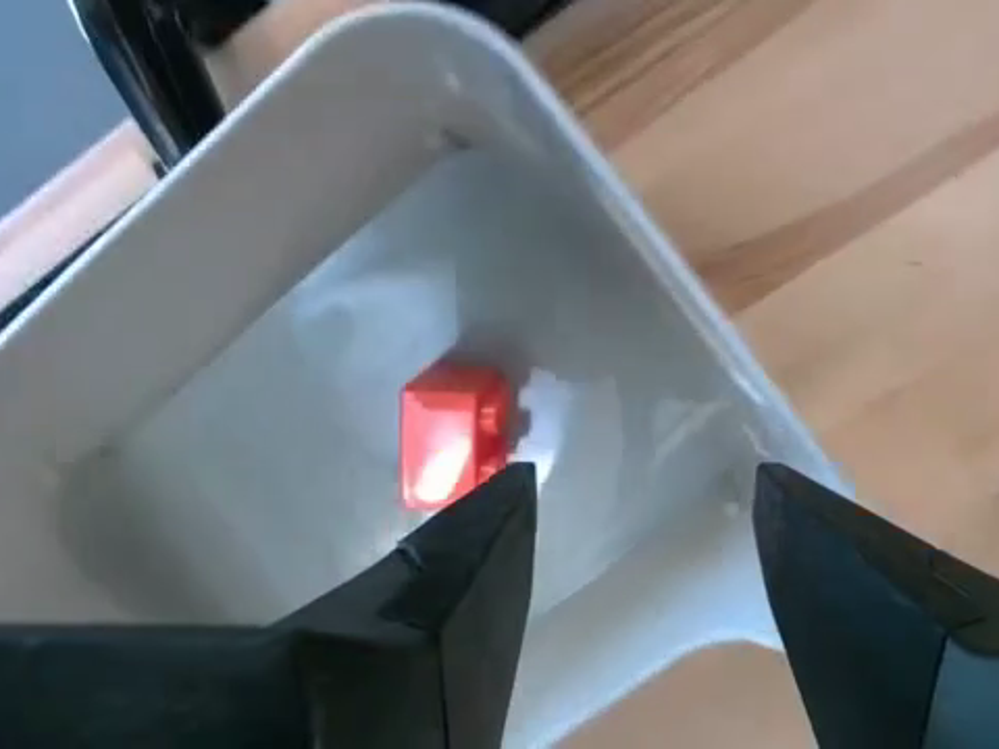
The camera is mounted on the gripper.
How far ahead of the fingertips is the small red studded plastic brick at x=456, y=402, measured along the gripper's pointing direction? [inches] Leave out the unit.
2.3
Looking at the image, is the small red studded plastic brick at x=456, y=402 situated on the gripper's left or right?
left
